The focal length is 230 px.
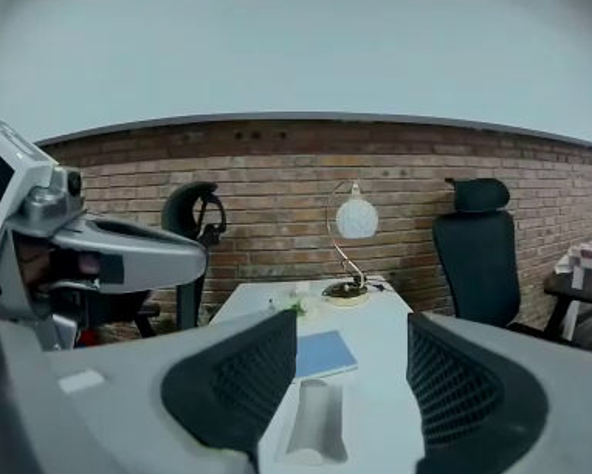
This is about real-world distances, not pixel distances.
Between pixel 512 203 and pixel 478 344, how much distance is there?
136.7cm

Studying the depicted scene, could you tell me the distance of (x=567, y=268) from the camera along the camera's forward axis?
0.797 metres

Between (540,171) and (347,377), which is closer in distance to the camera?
(347,377)

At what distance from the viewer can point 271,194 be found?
0.990 m

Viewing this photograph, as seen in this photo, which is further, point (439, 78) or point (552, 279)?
point (552, 279)

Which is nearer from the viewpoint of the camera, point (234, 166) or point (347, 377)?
point (347, 377)

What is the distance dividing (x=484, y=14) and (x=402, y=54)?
0.651 metres

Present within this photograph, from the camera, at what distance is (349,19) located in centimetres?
71.3

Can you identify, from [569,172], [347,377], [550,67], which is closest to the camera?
[347,377]

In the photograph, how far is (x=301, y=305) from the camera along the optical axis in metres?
0.669

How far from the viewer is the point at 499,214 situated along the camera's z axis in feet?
2.613

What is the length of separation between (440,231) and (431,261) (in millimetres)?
274

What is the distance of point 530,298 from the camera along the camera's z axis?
3.182 ft

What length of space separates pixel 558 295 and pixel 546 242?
0.561 meters

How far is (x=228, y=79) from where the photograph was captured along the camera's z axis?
797 millimetres

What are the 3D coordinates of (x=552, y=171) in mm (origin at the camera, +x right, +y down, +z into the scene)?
(1505, -344, 837)

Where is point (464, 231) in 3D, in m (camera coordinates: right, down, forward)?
(0.652, -0.003, 0.770)

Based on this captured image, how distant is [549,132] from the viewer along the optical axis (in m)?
0.697

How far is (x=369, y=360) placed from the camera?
472 mm

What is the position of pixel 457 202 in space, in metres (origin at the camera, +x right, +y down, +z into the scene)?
(0.613, -0.120, 0.749)

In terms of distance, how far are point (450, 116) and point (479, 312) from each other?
0.818 m

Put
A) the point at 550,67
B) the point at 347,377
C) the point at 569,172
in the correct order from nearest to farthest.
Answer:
the point at 347,377 < the point at 550,67 < the point at 569,172

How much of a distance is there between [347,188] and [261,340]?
93.7 centimetres
